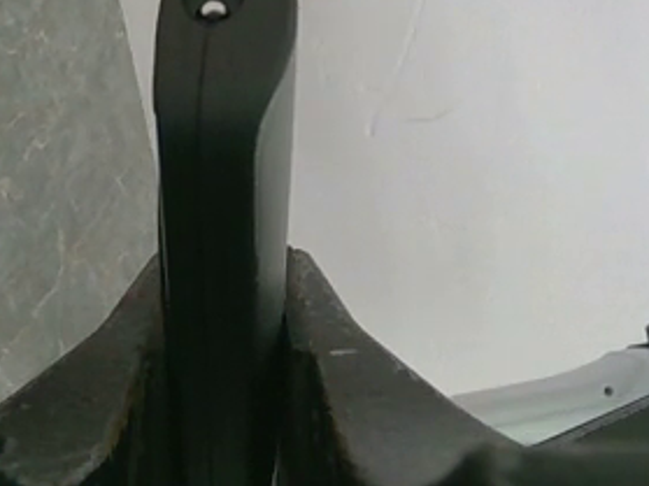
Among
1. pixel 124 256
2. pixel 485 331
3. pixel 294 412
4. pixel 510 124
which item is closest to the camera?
pixel 294 412

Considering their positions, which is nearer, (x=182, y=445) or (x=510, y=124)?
(x=182, y=445)

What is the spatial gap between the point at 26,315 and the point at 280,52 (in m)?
0.430

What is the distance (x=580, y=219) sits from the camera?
2.696 ft

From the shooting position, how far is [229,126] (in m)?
0.079

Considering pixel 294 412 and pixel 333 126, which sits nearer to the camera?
pixel 294 412

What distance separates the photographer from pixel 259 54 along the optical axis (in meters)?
0.083

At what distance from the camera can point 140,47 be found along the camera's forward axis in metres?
0.777

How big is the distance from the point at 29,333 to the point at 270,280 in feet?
1.367

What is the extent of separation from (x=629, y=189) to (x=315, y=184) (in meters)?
0.272

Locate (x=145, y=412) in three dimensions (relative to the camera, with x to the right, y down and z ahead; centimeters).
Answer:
(-1.8, 1.7, 9.2)

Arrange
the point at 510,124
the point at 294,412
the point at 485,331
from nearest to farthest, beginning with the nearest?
the point at 294,412
the point at 510,124
the point at 485,331

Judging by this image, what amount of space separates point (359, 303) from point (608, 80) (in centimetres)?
29.2

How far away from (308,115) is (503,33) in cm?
18.1

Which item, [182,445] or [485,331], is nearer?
[182,445]

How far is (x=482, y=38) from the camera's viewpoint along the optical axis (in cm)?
78.3

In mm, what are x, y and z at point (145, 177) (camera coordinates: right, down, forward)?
(-148, -54, 741)

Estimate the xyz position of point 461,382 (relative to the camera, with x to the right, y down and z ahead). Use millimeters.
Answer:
(123, 125, 860)

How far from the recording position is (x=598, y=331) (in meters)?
0.848

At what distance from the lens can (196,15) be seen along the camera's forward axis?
3.32 inches

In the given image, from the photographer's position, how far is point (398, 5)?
0.777 metres

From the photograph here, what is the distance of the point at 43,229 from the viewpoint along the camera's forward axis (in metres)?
0.519

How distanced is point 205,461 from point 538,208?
0.740 metres
